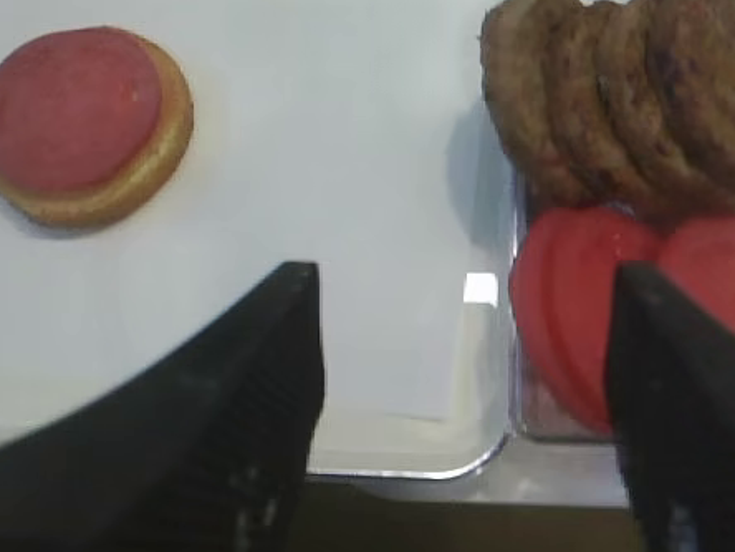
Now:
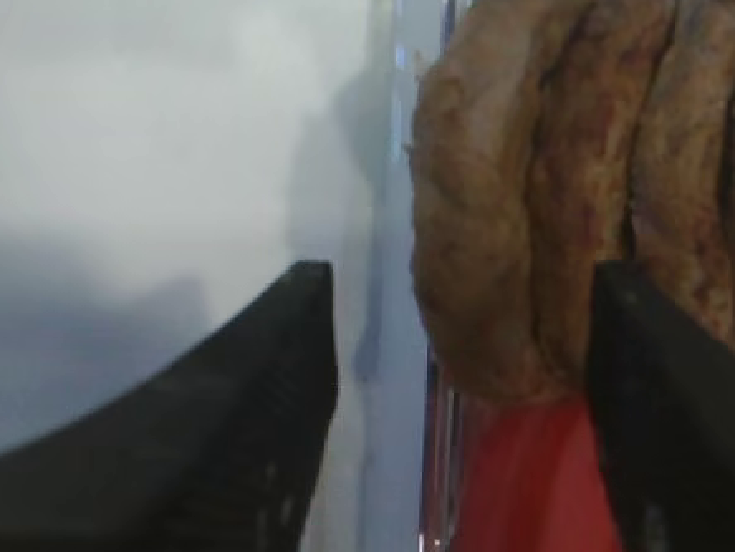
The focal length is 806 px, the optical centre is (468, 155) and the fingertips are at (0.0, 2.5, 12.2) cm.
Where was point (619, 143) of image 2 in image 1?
[585, 41]
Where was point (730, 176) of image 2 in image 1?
[648, 52]
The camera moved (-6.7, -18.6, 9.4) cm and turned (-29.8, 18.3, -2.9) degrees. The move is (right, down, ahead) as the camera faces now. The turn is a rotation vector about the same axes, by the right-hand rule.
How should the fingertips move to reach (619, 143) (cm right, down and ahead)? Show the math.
Same point in image 1: (585, 41)
Lens distortion: small
Corrected for the turn = (585, 41) rotated by (29.8, -18.3, 2.9) degrees = (335, -476)
Shift in y = -476 - 143 = -619 px
Pixels from centre = -476 - 155 = -631 px
Depth = (focal length * move down - pixels from centre * move ahead) / shift = (806 * (-18.6) - (-631) * 9.4) / (-619) = (-14991.6 - (-5931.4)) / (-619) = -9060.2 / (-619) = 14.6 cm
Right of the camera = (x - centre x) * depth / focal length = (619 - 468) * 14.6 / 806 = 2.7 cm
Down from the camera = (y - centre y) * depth / focal length = (143 - 155) * 14.6 / 806 = -0.2 cm
From the fingertips = (right, down, depth) - fingertips = (2.7, -0.2, 14.6) - (0.0, 2.5, 12.2) = (2.7, -2.7, 2.4) cm
Between the fingers? no
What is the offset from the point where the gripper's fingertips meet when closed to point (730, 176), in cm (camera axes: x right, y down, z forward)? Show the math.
Same point in image 1: (648, 52)
Lens distortion: small
Corrected for the turn = (648, 52) rotated by (29.8, -18.3, 2.9) degrees = (411, -443)
Shift in y = -443 - 176 = -619 px
Pixels from centre = -443 - 155 = -598 px
Depth = (focal length * move down - pixels from centre * move ahead) / shift = (806 * (-18.6) - (-598) * 9.4) / (-619) = (-14991.6 - (-5621.2)) / (-619) = -9370.4 / (-619) = 15.1 cm
Right of the camera = (x - centre x) * depth / focal length = (730 - 468) * 15.1 / 806 = 4.9 cm
Down from the camera = (y - centre y) * depth / focal length = (176 - 155) * 15.1 / 806 = 0.4 cm
From the fingertips = (right, down, depth) - fingertips = (4.9, 0.4, 15.1) - (0.0, 2.5, 12.2) = (4.9, -2.1, 2.9) cm
Between the fingers? no
